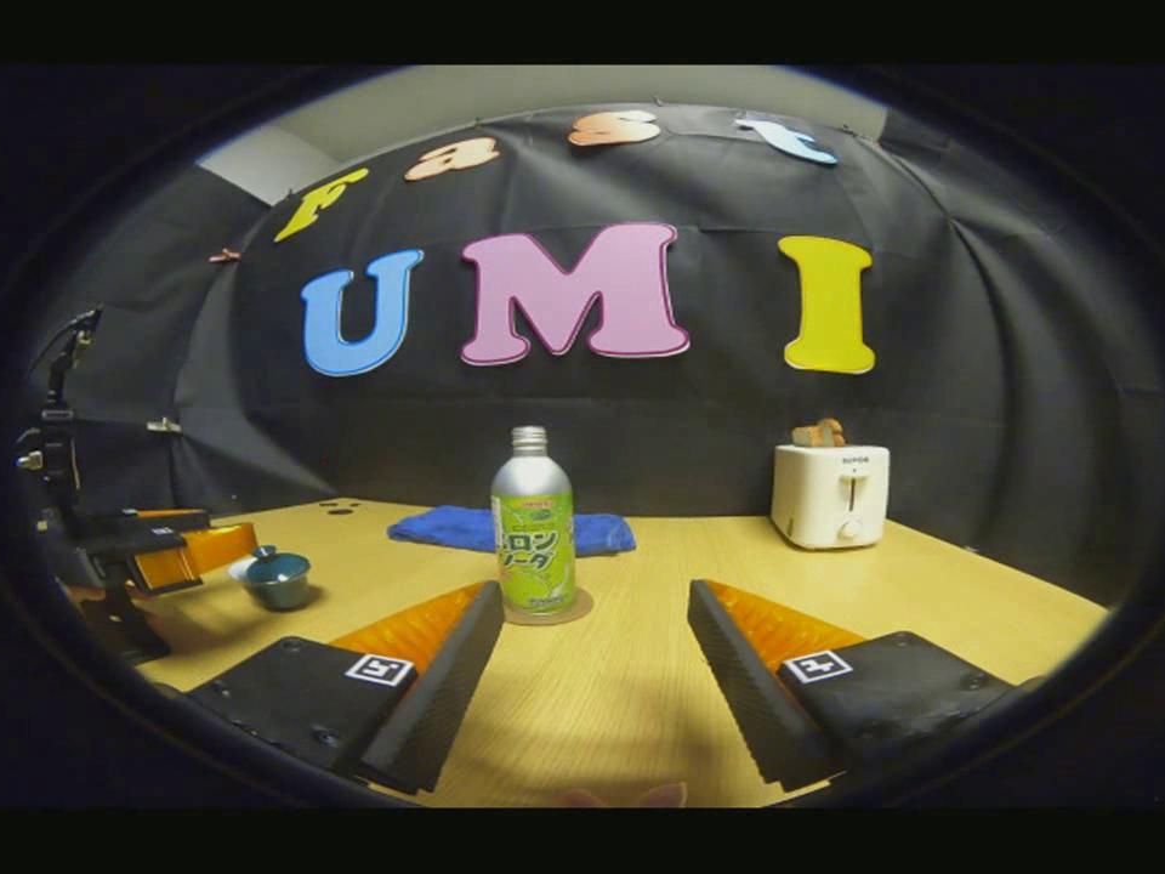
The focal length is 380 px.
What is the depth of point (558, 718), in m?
0.175
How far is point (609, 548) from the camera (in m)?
0.478
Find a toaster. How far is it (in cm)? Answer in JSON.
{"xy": [830, 477], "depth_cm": 39.8}
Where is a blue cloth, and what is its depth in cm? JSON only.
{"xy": [453, 526], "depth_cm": 53.9}
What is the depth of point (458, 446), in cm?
65.6
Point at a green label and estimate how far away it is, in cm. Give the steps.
Location: (534, 520)
Opposite edges: (498, 555), (573, 551)
Size in pixels = √((573 - 498)² + (555 - 551)²) = 75 px
Actual size ≈ 6.1 cm
Distance = focal length · actual size / size in pixels = 380 · 6.1 / 75 = 30.9 cm
